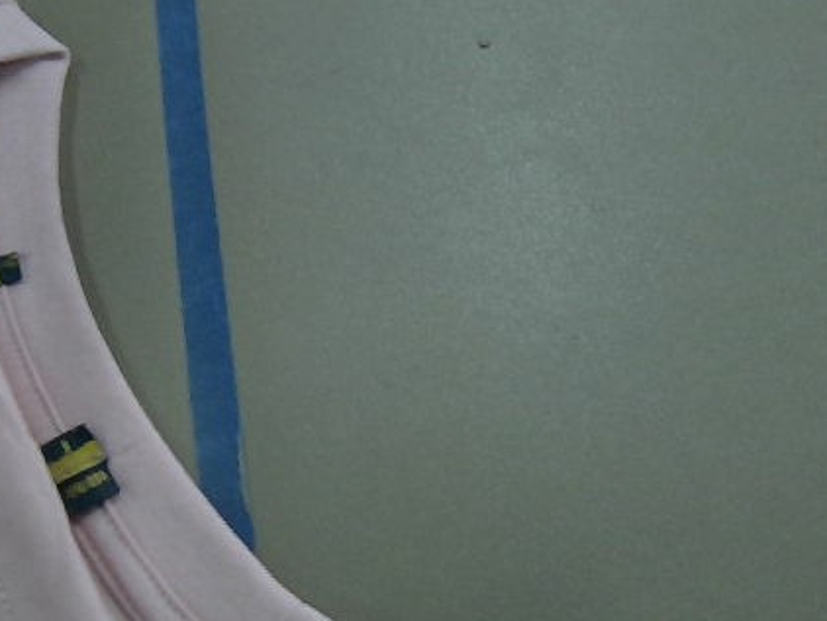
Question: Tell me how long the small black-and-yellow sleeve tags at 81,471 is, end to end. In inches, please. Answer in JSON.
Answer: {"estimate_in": 0.7}

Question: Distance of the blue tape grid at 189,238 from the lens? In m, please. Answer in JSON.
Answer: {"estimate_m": 0.205}

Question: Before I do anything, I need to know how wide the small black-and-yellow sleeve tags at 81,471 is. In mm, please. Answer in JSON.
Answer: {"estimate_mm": 12}

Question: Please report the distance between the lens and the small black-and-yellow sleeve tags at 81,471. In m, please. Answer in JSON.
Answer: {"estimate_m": 0.187}

